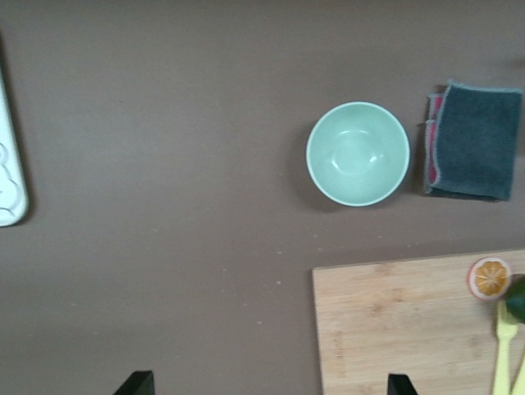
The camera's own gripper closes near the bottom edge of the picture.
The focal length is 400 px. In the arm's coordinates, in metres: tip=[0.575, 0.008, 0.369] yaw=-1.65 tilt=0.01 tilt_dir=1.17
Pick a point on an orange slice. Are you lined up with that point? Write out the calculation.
Orange slice: at (489, 275)
Going straight down, the gripper lands at: (292, 252)
Error right in the picture ≈ 0.261 m
Error up in the picture ≈ -0.031 m
Picture right, in the arm's axes = (cos(yaw), sin(yaw)) = (cos(-1.65), sin(-1.65)) = (-0.079, -0.997)
Picture up, in the arm's axes = (-sin(yaw), cos(yaw)) = (0.997, -0.079)
Move = error right × picture right + error up × picture up = 0.261 × (-0.079, -0.997) + (-0.031) × (0.997, -0.079) = (-0.052, -0.258) m
Goal = tip + move = (0.575, 0.008) + (-0.052, -0.258) = (0.523, -0.250) m
Length of the move = √((-0.052)² + (-0.258)²) = 0.263 m
Lined up (within 0.02 m)? 0.263 ≥ 0.02, so no
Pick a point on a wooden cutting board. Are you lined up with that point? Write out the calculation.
Wooden cutting board: at (408, 316)
Going straight down, the gripper lands at: (292, 252)
Error right in the picture ≈ 0.154 m
Error up in the picture ≈ -0.088 m
Picture right, in the arm's axes = (cos(yaw), sin(yaw)) = (cos(-1.65), sin(-1.65)) = (-0.079, -0.997)
Picture up, in the arm's axes = (-sin(yaw), cos(yaw)) = (0.997, -0.079)
Move = error right × picture right + error up × picture up = 0.154 × (-0.079, -0.997) + (-0.088) × (0.997, -0.079) = (-0.100, -0.147) m
Goal = tip + move = (0.575, 0.008) + (-0.100, -0.147) = (0.475, -0.139) m
Length of the move = √((-0.100)² + (-0.147)²) = 0.178 m
Lined up (within 0.02 m)? 0.178 ≥ 0.02, so no
